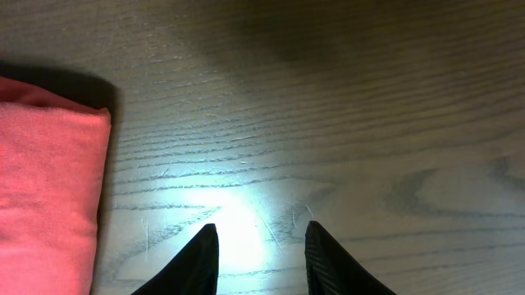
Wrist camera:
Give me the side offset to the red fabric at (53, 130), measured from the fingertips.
left: 4.7 inches
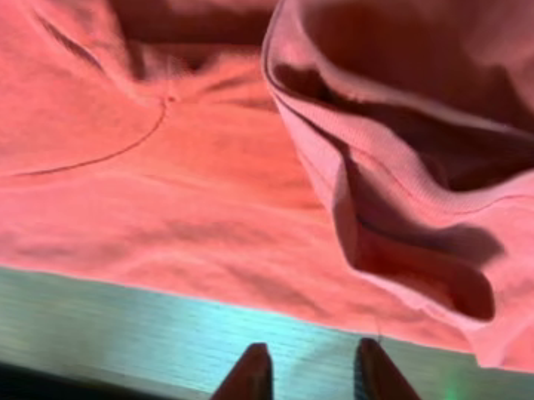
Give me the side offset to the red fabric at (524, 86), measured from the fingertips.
right: 2.0 inches
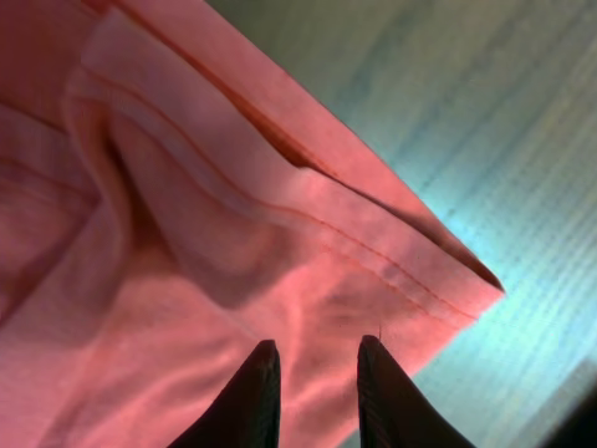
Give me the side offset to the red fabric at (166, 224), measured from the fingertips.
left: 1.6 inches
